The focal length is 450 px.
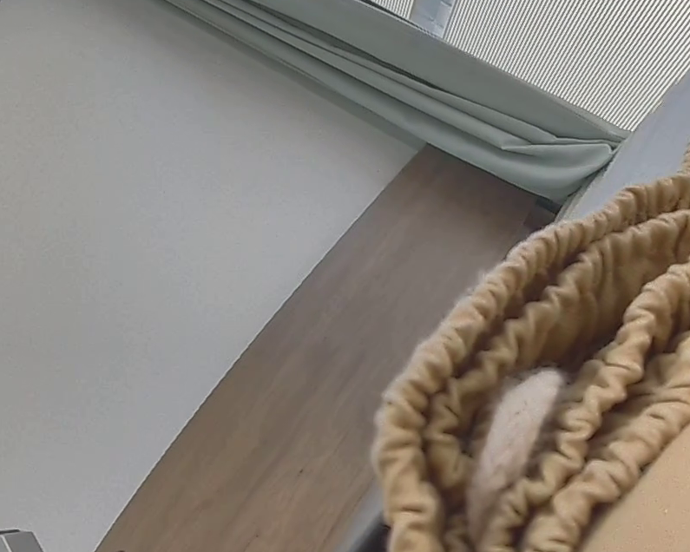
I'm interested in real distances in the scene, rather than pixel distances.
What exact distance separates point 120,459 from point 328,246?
701 millimetres

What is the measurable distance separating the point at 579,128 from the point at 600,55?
0.647ft

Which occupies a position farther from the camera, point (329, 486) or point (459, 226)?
point (459, 226)

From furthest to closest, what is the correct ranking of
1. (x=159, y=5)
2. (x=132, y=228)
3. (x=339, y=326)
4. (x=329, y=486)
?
(x=159, y=5) > (x=132, y=228) > (x=339, y=326) > (x=329, y=486)

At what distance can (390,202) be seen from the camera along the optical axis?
1.244 m

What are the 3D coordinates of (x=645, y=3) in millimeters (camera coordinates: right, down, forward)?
(643, -626, 748)

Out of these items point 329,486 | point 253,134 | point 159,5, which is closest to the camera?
point 329,486

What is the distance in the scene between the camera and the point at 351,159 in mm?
1360

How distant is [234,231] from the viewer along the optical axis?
48.34 inches

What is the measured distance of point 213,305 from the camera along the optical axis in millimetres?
1122

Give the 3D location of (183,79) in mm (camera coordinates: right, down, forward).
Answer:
(-585, -655, 1497)

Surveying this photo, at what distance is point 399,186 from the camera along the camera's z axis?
1.273 m

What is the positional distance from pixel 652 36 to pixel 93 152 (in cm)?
158.7

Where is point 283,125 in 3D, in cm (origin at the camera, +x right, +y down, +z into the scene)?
(-20.9, -47.1, 142.1)

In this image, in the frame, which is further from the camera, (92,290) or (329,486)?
(92,290)

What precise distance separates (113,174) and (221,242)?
42.7 centimetres

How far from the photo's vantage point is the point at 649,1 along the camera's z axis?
739mm

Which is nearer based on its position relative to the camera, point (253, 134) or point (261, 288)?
point (261, 288)

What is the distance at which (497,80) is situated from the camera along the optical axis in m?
1.060

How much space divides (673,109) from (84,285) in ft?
4.604

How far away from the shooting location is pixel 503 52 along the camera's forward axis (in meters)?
1.073

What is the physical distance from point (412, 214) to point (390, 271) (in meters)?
0.191

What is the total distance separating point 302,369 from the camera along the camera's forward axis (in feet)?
3.358
